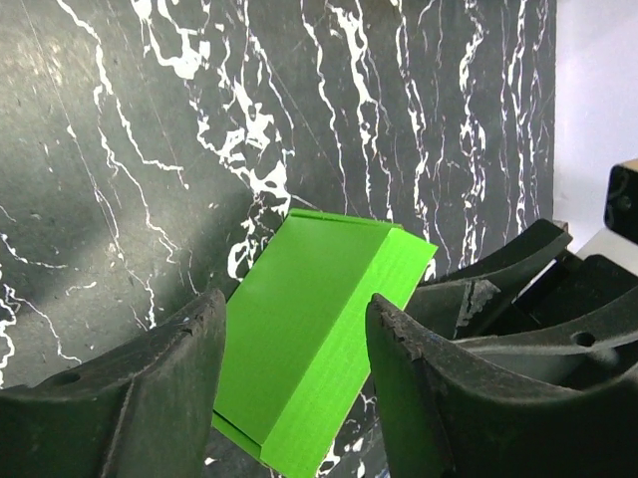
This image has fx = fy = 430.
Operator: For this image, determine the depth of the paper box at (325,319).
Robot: Around 8 inches
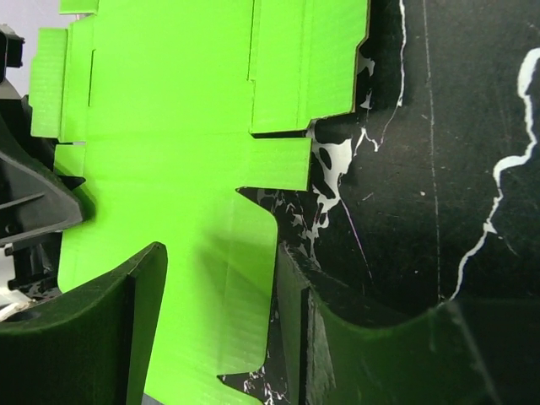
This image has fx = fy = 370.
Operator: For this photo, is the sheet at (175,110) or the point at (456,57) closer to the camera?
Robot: The point at (456,57)
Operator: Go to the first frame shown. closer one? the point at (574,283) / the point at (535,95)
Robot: The point at (574,283)
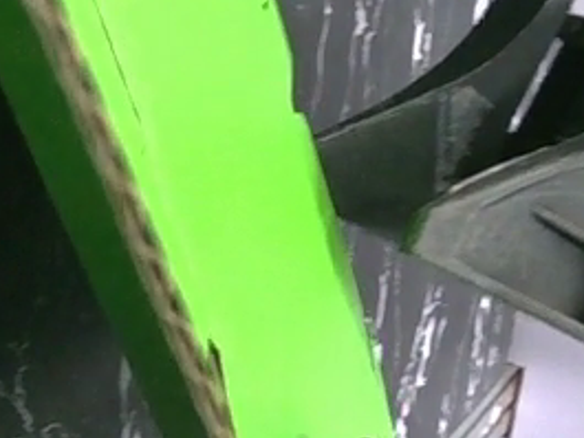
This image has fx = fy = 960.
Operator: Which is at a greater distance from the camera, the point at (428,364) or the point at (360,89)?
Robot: The point at (428,364)
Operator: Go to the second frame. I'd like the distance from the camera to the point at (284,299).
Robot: Around 5 inches
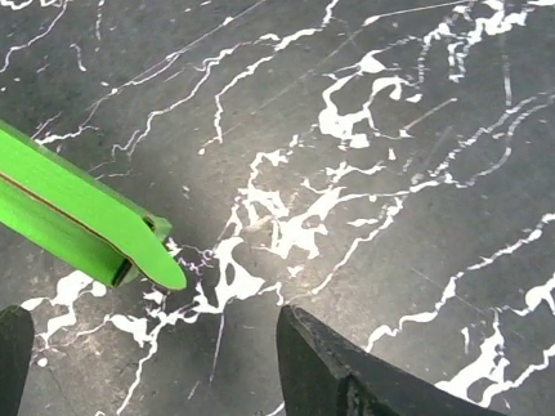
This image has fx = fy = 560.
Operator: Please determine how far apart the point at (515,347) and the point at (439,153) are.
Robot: Around 4 inches
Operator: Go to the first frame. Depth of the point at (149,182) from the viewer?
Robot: Around 8 inches
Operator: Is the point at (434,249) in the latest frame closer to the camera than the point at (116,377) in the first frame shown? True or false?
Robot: False
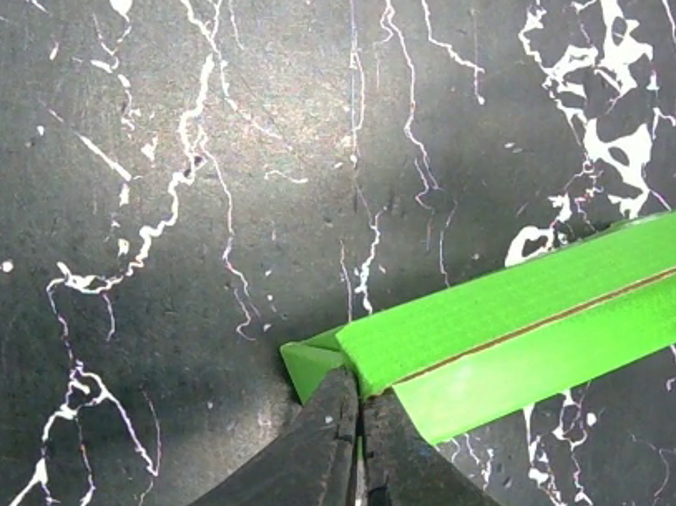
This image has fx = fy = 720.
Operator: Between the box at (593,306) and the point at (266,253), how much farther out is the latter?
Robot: Around 3 inches
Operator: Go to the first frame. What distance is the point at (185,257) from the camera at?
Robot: Around 9 inches
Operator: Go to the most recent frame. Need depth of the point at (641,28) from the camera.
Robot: Around 10 inches
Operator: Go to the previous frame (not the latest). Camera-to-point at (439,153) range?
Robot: Around 10 inches
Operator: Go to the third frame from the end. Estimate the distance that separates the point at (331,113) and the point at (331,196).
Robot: Around 3 inches
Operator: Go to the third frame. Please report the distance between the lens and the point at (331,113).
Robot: Around 13 inches
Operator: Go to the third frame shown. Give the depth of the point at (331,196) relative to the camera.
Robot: Around 10 inches
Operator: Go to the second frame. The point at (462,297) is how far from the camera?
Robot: Around 4 inches
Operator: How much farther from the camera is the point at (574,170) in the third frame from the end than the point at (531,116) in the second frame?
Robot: 6 inches
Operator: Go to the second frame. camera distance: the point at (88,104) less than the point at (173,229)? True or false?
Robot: False
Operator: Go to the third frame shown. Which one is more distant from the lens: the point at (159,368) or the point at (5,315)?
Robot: The point at (5,315)
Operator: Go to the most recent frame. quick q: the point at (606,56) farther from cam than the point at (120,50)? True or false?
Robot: True
